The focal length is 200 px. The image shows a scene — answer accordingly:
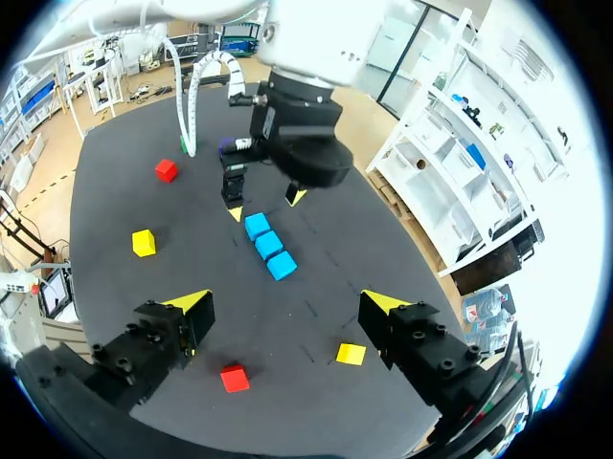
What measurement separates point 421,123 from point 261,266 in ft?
4.78

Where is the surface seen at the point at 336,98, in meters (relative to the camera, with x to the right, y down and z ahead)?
(0.623, -1.773, 2.439)

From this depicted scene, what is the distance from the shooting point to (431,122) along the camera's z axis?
3.343 feet

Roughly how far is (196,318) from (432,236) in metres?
1.72

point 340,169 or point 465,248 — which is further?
point 465,248

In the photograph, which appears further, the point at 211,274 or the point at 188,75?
the point at 188,75

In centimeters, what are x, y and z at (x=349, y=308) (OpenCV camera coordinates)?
(9.4, 14.4, 30.7)

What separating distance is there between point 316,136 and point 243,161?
78 mm

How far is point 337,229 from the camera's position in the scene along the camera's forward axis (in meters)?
0.38

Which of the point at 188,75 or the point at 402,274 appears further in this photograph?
the point at 188,75

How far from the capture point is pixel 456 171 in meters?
1.01

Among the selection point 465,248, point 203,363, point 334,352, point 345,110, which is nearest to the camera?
point 203,363

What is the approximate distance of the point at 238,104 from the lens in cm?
14.3

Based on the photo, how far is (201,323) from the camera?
0.287ft

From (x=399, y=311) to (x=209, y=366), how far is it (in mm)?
270

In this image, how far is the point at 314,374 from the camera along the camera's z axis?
0.24 m

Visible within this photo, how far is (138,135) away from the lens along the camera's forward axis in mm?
372

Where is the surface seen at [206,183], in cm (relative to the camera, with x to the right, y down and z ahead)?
(-16.5, -7.5, 35.7)

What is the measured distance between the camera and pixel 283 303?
0.29m

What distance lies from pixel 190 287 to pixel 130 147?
1.241ft

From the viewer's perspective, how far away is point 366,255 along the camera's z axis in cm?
36.7

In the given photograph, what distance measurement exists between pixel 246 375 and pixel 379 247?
1.104ft

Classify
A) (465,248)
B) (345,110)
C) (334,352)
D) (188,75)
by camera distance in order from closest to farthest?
(334,352), (465,248), (188,75), (345,110)
